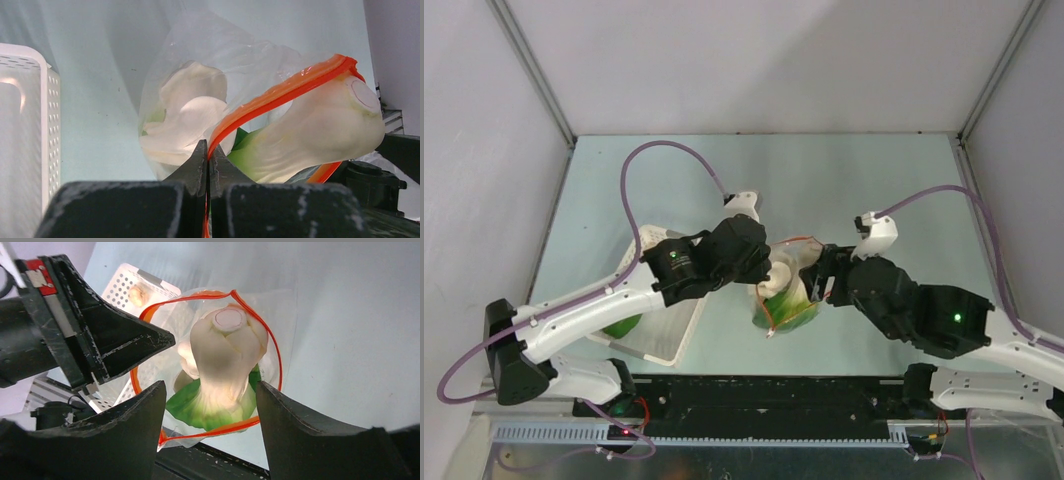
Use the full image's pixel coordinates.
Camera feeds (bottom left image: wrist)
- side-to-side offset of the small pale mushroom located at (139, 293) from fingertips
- 0.175 meters to the left
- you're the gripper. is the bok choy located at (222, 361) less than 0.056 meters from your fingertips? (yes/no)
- Yes
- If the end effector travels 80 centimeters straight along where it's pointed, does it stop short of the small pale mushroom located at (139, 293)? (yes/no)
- No
